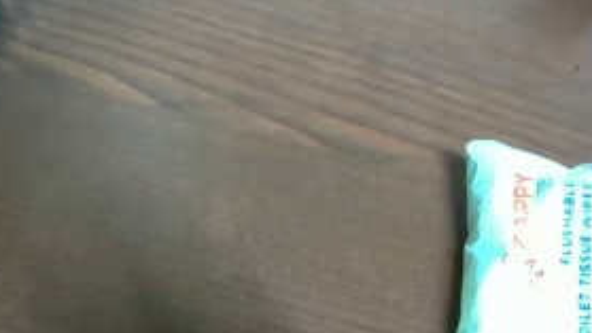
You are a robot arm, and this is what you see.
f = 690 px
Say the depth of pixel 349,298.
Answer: about 256 mm
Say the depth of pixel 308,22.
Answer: about 358 mm
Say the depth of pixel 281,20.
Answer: about 353 mm
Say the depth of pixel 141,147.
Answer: about 272 mm
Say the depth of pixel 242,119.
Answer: about 298 mm
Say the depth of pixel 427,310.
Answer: about 263 mm
